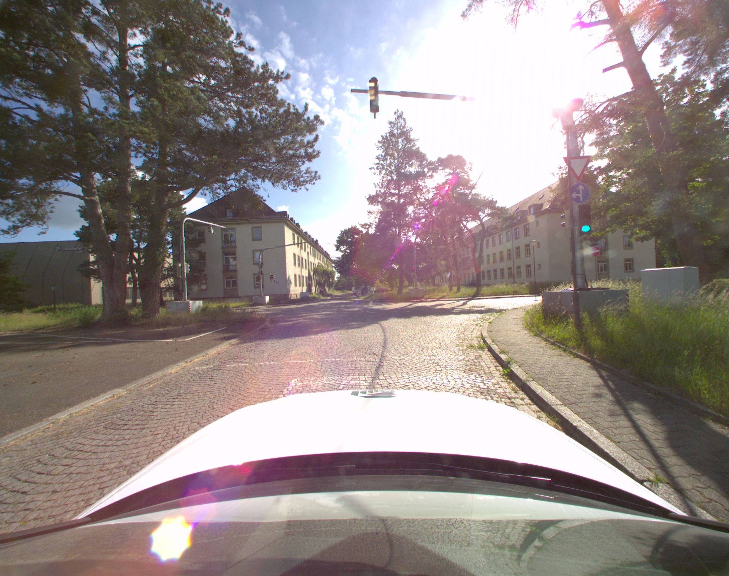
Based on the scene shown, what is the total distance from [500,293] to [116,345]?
29224mm

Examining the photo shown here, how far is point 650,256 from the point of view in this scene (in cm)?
4194

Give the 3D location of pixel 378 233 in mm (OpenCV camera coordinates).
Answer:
(1086, -6749, 35075)

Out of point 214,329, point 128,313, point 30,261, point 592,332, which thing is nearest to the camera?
point 592,332

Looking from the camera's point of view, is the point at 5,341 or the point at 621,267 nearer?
the point at 5,341

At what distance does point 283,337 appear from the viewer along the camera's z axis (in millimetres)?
8821

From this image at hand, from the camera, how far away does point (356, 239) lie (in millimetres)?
50078

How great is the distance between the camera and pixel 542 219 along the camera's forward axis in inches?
1699

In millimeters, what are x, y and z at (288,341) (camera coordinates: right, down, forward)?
(-2442, 1622, 8186)

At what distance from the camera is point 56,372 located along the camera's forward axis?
5.53 m

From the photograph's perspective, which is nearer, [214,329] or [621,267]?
[214,329]

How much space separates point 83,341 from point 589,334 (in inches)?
552

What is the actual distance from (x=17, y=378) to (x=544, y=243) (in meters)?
51.5

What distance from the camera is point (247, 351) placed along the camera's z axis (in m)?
7.13

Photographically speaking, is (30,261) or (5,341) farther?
(30,261)

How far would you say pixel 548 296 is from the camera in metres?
8.34

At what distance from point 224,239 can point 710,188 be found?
47.5 metres

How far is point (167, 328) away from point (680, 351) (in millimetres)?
15045

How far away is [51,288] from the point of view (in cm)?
3287

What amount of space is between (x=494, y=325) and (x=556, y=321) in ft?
7.58

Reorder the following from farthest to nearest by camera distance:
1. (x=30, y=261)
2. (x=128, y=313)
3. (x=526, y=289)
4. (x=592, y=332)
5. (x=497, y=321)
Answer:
(x=30, y=261), (x=526, y=289), (x=128, y=313), (x=497, y=321), (x=592, y=332)

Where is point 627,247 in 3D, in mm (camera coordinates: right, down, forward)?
(39535, -5904, 41893)

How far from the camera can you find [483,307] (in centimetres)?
1650
